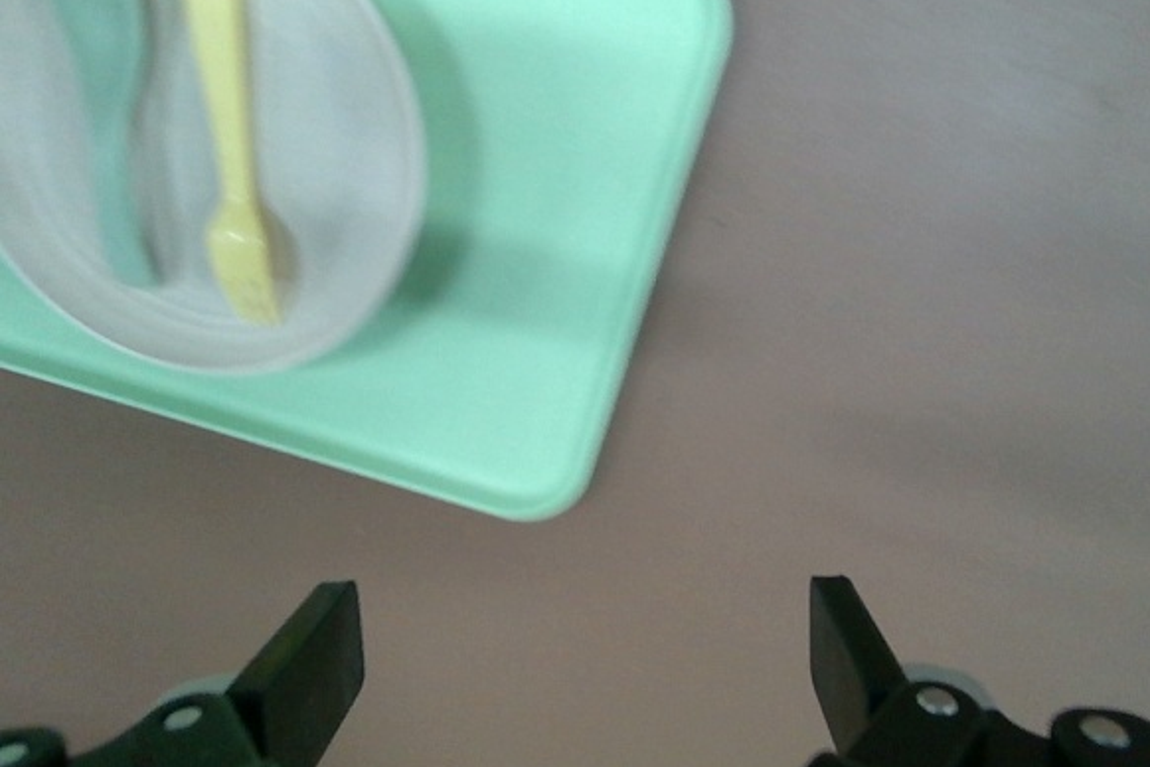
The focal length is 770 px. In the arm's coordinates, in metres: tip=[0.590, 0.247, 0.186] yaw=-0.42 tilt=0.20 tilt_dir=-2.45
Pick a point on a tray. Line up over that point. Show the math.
Tray: pixel (560, 24)
Spot straight below the gripper: (644, 327)
Gap right in the image ~ -0.032 m
Gap up in the image ~ 0.126 m
Image right, in the arm's axes = (cos(yaw), sin(yaw)) = (cos(-0.42), sin(-0.42)) = (0.913, -0.408)
Image up, in the arm's axes = (-sin(yaw), cos(yaw)) = (0.408, 0.913)
Move = gap right * image right + gap up * image up = -0.032 * (0.913, -0.408) + 0.126 * (0.408, 0.913) = (0.022, 0.128) m
Target = tip + move = (0.590, 0.247) + (0.022, 0.128) = (0.612, 0.375) m
Distance to move = sqrt(0.022**2 + 0.128**2) = 0.130 m
Lined up before the move (within 0.02 m)? 0.130 >= 0.02, so no
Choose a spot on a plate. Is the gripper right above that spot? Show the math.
Plate: pixel (340, 147)
Spot straight below the gripper: (644, 327)
Gap right in the image ~ -0.128 m
Gap up in the image ~ 0.080 m
Image right, in the arm's axes = (cos(yaw), sin(yaw)) = (cos(-0.42), sin(-0.42)) = (0.913, -0.408)
Image up, in the arm's axes = (-sin(yaw), cos(yaw)) = (0.408, 0.913)
Move = gap right * image right + gap up * image up = -0.128 * (0.913, -0.408) + 0.080 * (0.408, 0.913) = (-0.084, 0.125) m
Target = tip + move = (0.590, 0.247) + (-0.084, 0.125) = (0.506, 0.372) m
Distance to move = sqrt((-0.084)**2 + 0.125**2) = 0.151 m
Lined up (within 0.02 m)? 0.151 >= 0.02, so no
